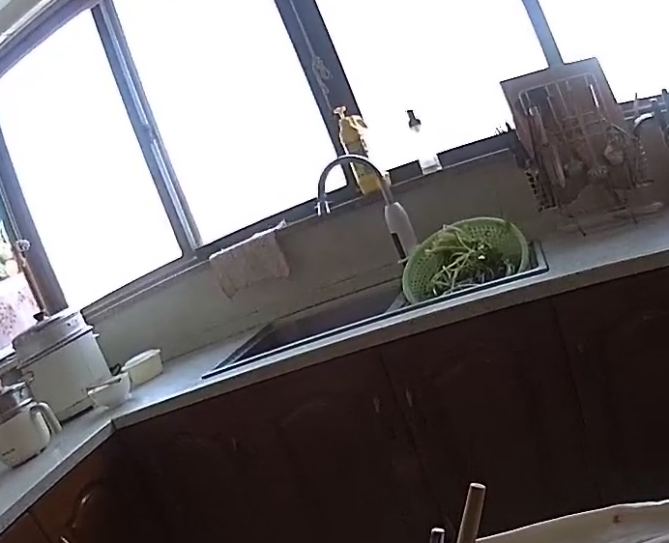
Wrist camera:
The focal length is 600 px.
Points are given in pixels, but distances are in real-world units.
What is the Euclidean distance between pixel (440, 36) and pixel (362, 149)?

0.45 m

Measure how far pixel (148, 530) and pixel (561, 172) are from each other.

1.35 m

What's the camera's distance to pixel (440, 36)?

1.72 m

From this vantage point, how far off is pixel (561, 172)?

1.35 m

